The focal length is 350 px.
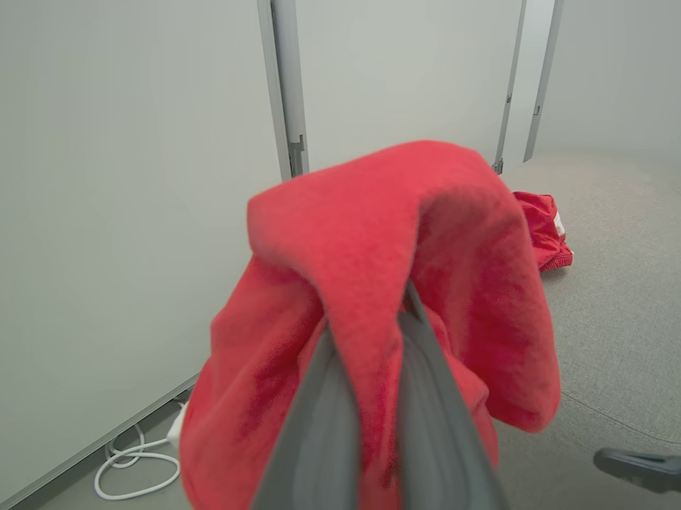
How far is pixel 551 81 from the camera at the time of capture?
1.25 m

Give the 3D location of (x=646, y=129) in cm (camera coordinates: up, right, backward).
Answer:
(44.2, 107.4, -105.6)

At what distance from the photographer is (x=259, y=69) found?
2.060 ft

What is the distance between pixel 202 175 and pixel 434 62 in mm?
724

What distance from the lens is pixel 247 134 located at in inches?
25.77

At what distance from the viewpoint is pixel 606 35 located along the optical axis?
3.424 ft

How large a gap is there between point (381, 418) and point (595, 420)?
15.69 inches

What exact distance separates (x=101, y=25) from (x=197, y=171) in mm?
230

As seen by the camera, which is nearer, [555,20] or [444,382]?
[444,382]

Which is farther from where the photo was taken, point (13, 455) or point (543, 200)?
point (13, 455)

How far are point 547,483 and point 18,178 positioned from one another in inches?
29.39

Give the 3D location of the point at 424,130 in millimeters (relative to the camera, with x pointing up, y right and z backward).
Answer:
(383, 257, -1026)

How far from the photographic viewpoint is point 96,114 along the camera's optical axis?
0.49 m

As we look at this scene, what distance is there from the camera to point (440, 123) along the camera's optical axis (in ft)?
3.52

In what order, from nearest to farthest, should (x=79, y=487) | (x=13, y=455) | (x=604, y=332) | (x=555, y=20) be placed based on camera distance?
(x=604, y=332)
(x=13, y=455)
(x=79, y=487)
(x=555, y=20)

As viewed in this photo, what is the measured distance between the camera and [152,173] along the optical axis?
570 millimetres

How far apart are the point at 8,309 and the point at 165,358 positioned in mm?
258

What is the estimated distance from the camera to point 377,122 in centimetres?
87.4

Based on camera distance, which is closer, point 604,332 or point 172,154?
point 604,332

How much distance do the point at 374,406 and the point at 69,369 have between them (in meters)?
0.69

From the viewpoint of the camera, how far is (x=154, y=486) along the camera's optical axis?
65.1 cm

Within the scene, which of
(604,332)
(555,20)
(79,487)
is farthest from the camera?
(555,20)

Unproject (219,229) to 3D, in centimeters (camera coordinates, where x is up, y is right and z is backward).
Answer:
(4.8, -22.6, -68.7)
